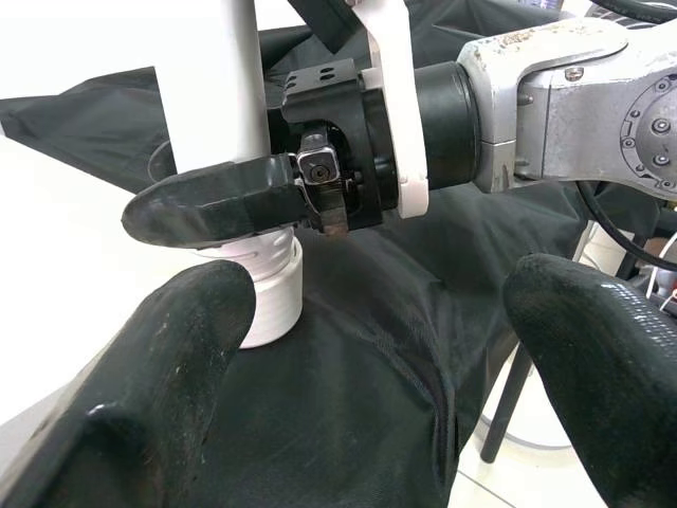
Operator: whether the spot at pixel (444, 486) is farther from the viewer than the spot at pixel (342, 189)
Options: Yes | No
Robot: Yes
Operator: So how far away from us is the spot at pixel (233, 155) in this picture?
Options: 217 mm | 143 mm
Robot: 143 mm
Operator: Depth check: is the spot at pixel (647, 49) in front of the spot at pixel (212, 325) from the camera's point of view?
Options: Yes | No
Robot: No
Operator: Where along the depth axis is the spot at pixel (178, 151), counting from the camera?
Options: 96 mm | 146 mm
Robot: 146 mm
